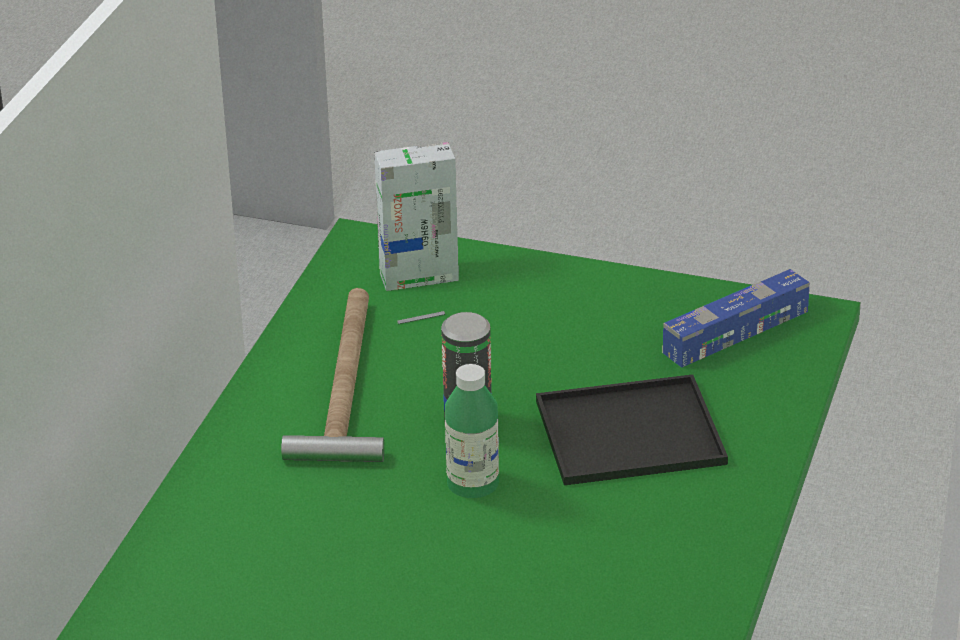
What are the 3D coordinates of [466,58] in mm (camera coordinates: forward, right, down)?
(5139, -28, -536)

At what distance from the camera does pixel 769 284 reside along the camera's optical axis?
9.622ft

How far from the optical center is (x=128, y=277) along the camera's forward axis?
2.92 meters

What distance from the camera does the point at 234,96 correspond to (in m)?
4.51

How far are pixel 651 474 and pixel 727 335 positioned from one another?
0.25m

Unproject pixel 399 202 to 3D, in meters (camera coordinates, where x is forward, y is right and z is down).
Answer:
(2.944, -0.095, -0.138)

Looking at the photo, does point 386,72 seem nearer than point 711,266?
No

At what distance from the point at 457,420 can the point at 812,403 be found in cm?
43.7

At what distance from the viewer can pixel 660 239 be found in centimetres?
457.3

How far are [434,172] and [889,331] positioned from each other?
1.60m

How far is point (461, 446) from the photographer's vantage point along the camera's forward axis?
2.65m

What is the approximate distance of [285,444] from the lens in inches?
107.46

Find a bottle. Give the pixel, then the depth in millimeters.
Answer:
[471, 435], 2638 millimeters

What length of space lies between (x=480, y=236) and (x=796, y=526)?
0.97 m

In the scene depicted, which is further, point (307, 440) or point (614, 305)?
point (614, 305)

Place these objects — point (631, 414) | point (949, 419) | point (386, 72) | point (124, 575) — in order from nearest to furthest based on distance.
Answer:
point (124, 575), point (631, 414), point (949, 419), point (386, 72)

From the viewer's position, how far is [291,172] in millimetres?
4564

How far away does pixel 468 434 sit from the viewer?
8.653 feet
